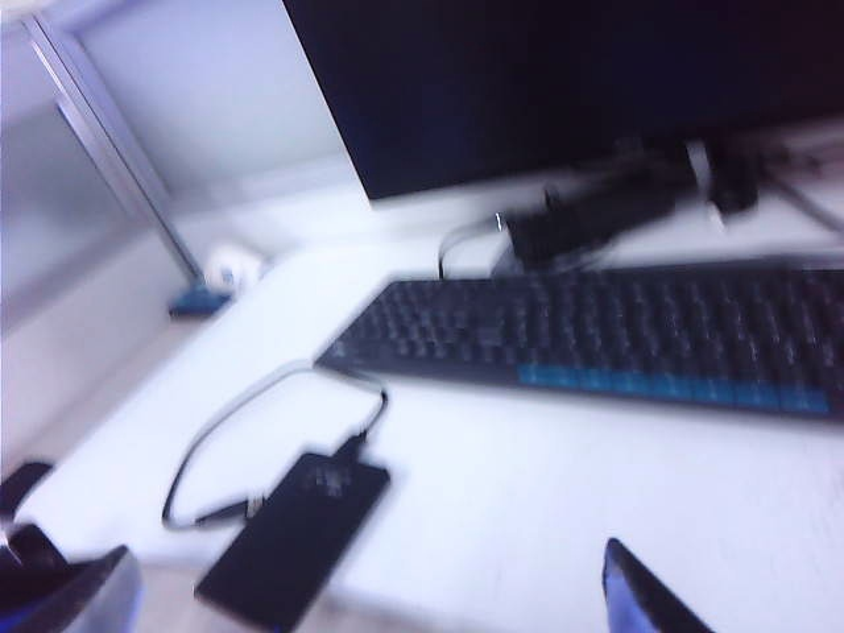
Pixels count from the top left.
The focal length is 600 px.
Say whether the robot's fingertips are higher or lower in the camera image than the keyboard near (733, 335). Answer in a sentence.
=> The robot's fingertips are lower in the camera image.
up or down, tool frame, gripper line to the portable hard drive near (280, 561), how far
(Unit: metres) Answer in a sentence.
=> In the wrist view, the vertical jog that puts the tool tip in line with the portable hard drive near (280, 561) is 0.238 m down.
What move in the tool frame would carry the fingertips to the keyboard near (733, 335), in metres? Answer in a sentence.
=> The TCP reaches the keyboard near (733, 335) after a tool-frame translation of 0.192 m to the right, 0.124 m down and 0.253 m forward.
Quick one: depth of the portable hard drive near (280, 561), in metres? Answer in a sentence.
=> In this image, the depth of the portable hard drive near (280, 561) is roughly 0.367 m.
